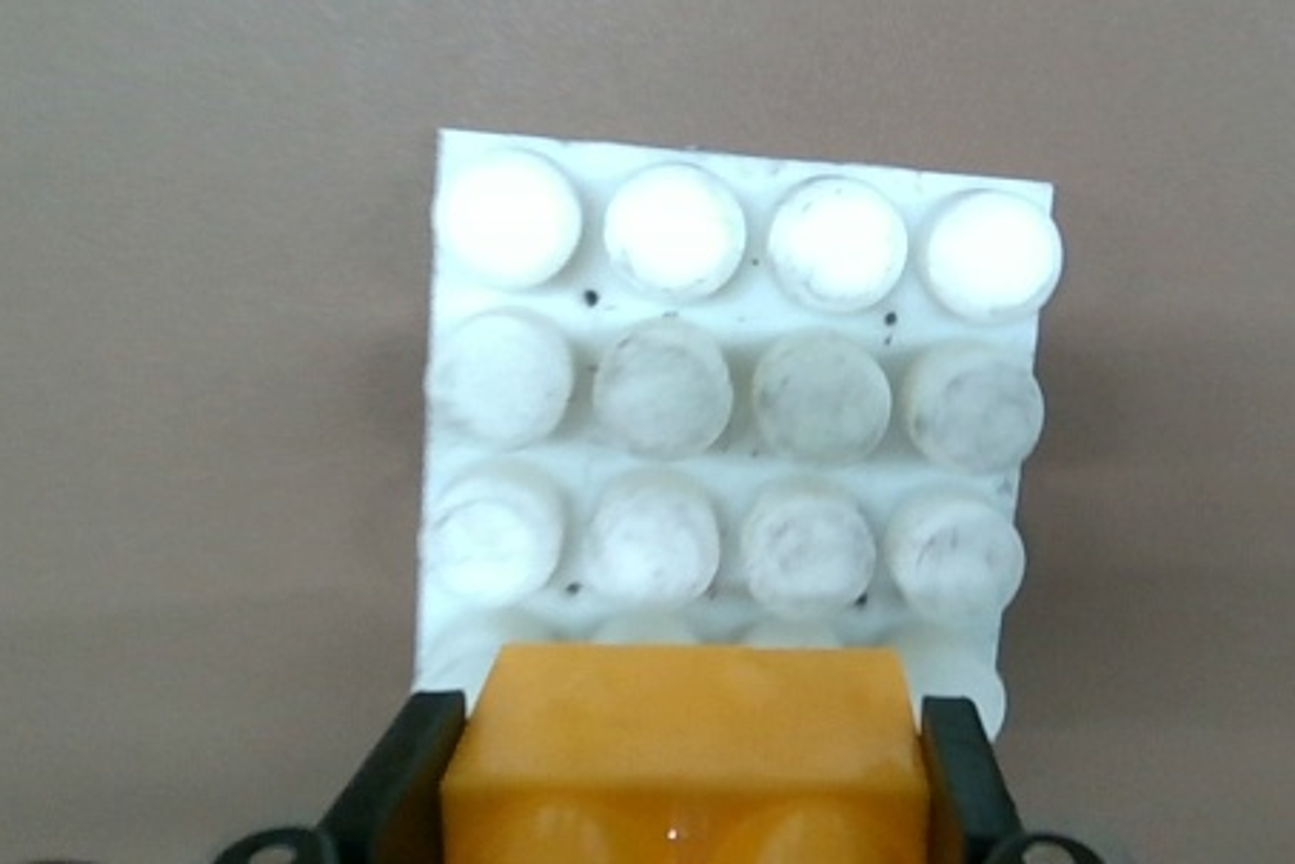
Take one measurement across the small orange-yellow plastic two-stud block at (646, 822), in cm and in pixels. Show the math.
True size ≈ 6.0 cm
Edges: (446, 822), (925, 822)
Apparent size = 925 - 446 = 479 px
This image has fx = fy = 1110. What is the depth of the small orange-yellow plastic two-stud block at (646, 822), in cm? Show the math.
Distance = focal length · true size / apparent size = 1110 · 6.0 / 479 = 13.9 cm
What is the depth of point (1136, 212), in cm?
24.5
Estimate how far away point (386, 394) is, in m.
0.236
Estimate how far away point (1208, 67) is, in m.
0.241
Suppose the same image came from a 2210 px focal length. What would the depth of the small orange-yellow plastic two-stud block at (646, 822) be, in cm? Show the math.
Distance = focal length · true size / apparent size = 2210 · 6.0 / 479 = 27.7 cm
